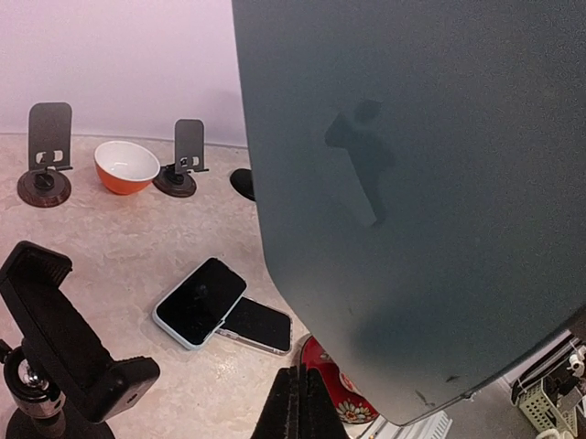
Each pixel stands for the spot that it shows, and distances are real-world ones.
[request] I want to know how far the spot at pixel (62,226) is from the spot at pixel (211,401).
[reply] 31.1 cm
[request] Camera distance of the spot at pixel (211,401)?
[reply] 32.2 cm
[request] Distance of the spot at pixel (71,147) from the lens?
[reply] 50.5 cm
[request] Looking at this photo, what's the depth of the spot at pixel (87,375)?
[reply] 8.9 cm
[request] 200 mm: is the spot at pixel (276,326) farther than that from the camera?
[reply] yes
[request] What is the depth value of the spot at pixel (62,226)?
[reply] 37.8 cm
